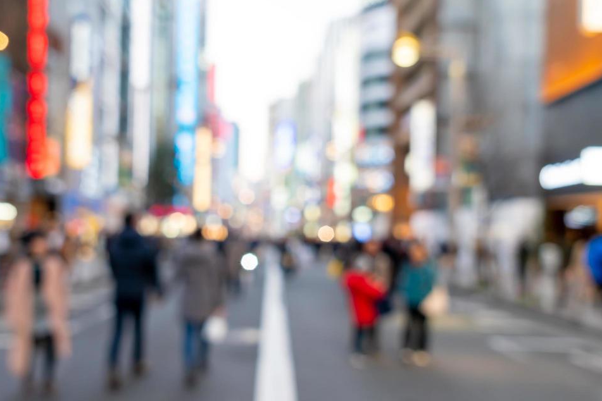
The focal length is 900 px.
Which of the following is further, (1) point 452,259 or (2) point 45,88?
(2) point 45,88

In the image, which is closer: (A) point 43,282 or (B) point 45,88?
(A) point 43,282

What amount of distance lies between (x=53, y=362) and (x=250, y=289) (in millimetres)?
20021

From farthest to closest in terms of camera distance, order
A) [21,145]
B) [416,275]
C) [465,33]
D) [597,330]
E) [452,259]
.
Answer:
[465,33]
[21,145]
[452,259]
[597,330]
[416,275]

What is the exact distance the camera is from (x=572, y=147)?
33748 millimetres

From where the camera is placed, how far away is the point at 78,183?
185ft

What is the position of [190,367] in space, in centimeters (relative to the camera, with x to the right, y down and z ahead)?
(-120, 181, 962)

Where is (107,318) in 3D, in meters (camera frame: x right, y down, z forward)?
(-3.86, 2.36, 17.77)

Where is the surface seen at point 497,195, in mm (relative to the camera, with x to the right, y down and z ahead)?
(8140, -187, 37587)

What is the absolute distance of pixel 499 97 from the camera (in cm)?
5171

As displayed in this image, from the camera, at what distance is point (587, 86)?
32312mm

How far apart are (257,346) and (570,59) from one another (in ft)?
79.2

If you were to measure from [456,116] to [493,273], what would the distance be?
6254 mm

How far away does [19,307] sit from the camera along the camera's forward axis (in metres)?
8.70

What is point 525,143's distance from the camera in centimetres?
4853

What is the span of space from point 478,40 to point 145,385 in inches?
2095

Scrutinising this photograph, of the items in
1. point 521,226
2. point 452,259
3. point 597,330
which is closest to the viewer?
point 597,330

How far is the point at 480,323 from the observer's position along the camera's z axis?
18741 mm

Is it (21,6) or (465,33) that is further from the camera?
(465,33)

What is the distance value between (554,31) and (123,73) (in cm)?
5024

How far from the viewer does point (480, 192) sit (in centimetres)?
3460

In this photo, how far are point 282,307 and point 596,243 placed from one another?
23.9ft

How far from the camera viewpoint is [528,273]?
24.2 meters
